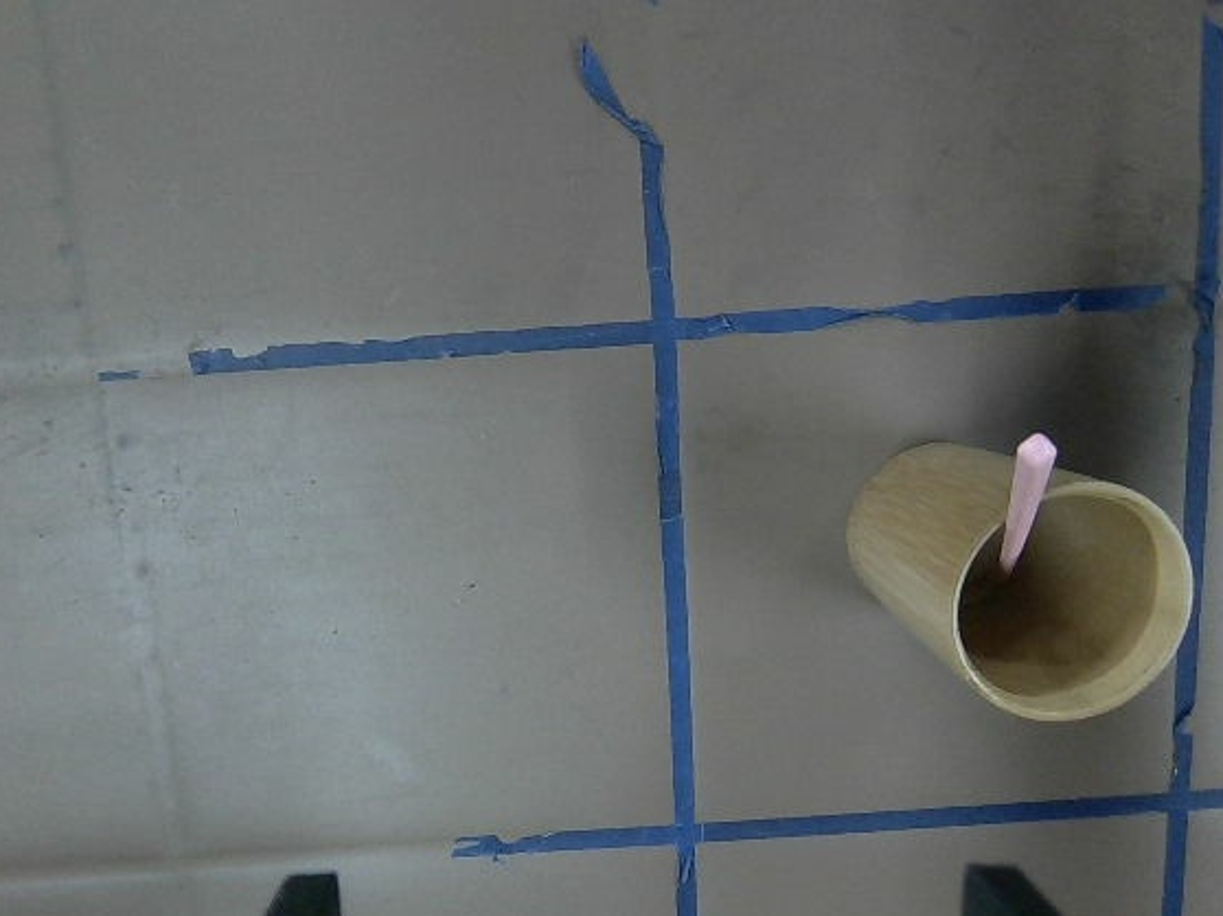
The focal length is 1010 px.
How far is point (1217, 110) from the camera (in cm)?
42.5
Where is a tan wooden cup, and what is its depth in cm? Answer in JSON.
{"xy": [1064, 640], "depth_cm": 38.7}
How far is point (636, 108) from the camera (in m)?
0.426
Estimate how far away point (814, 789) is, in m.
0.486
